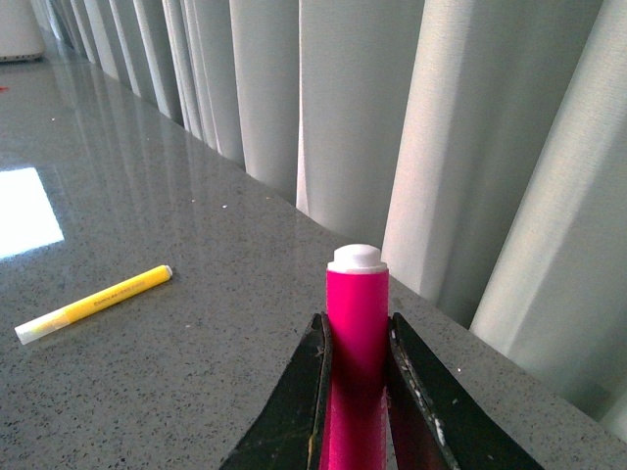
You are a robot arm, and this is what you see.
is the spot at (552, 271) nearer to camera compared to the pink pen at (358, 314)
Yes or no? No.
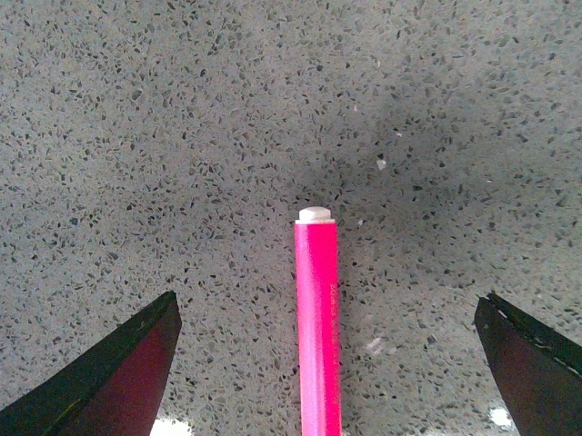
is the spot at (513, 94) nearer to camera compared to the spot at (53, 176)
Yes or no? Yes.
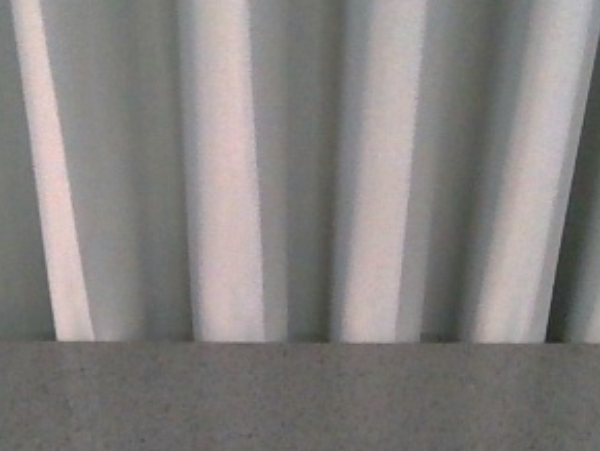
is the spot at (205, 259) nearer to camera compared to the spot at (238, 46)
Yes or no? No.
